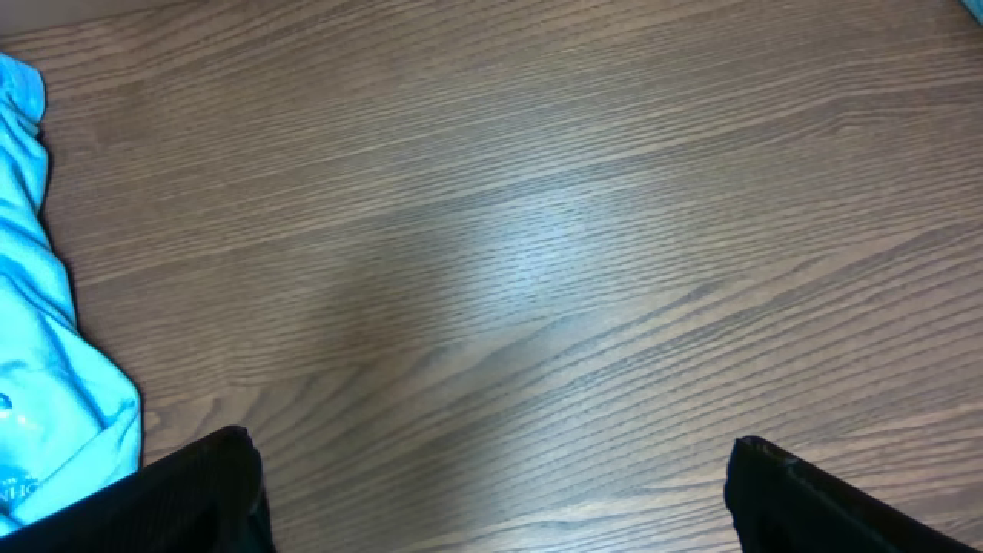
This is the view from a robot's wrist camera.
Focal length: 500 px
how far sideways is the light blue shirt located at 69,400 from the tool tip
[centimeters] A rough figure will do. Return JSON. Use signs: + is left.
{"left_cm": 25}
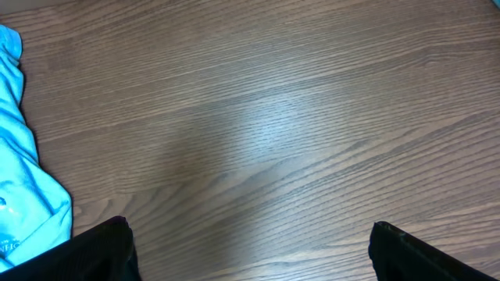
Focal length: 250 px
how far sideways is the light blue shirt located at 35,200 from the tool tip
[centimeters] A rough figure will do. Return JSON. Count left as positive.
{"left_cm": 25}
